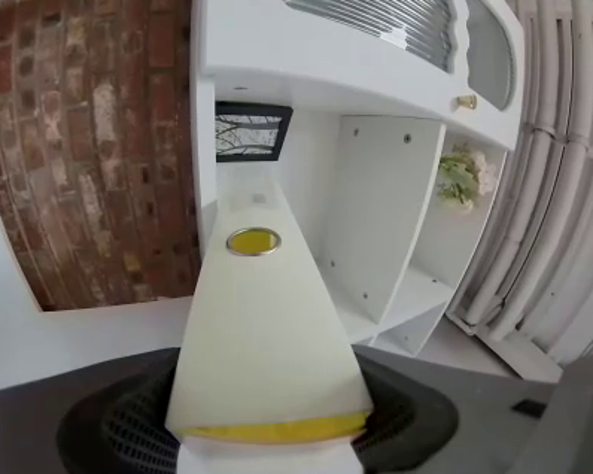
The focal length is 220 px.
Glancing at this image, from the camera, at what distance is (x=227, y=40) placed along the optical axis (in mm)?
127

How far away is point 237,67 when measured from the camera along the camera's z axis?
0.141 m

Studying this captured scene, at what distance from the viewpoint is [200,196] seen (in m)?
0.191

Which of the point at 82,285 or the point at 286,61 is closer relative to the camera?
the point at 286,61

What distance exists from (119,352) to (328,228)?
53.7 centimetres

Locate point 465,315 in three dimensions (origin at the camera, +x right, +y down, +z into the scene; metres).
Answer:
(0.947, 0.429, 1.102)

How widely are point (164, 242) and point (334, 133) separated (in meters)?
0.470

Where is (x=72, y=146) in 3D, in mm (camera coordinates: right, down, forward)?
(-449, -187, 305)

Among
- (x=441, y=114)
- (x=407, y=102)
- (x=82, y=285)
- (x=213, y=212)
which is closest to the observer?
(x=213, y=212)

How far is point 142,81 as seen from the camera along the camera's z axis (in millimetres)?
322

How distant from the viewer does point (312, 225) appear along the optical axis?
1.841 ft

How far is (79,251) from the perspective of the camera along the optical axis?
0.394m

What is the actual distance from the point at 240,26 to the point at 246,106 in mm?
208

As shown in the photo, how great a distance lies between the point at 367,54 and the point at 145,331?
556 millimetres

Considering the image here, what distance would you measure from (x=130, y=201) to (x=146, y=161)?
0.099 meters

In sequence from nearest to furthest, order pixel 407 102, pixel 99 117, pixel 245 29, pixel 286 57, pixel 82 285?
1. pixel 245 29
2. pixel 286 57
3. pixel 407 102
4. pixel 99 117
5. pixel 82 285

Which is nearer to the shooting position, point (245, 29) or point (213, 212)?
point (245, 29)

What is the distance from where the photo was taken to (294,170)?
1.554 feet

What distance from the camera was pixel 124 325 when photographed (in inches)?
14.63

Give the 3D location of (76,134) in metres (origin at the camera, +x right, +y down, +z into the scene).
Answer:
(-0.433, -0.209, 0.301)

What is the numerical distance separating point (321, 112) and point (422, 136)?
0.209 metres

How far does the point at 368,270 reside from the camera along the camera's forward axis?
472mm

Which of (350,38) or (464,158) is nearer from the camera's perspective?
(350,38)
